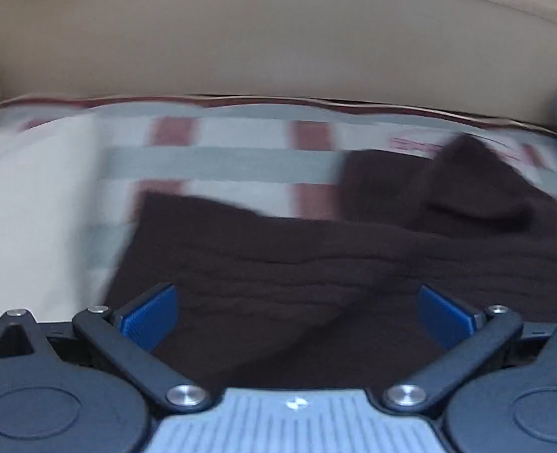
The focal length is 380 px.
[request] Given the folded cream cloth seen at (2, 215) and the large beige cushion seen at (290, 38), return the one closer to the camera.
A) the large beige cushion
B) the folded cream cloth
[reply] B
[request] Which of the two, the spot at (548, 272) or the spot at (523, 408), is further from the camera?
A) the spot at (523, 408)
B) the spot at (548, 272)
[reply] B
[request] Could you estimate how far the white blanket seen at (239, 134) is from the camera?
A) 54.7 cm
B) 32.1 cm
[reply] A
[request] The spot at (44, 58) or the dark brown knitted garment seen at (290, 269): which one is farther away from the camera?
A) the dark brown knitted garment seen at (290, 269)
B) the spot at (44, 58)
[reply] B
[request] camera to the spot at (380, 337) distance pls
A) 23.1 cm
B) 34.7 cm
[reply] B
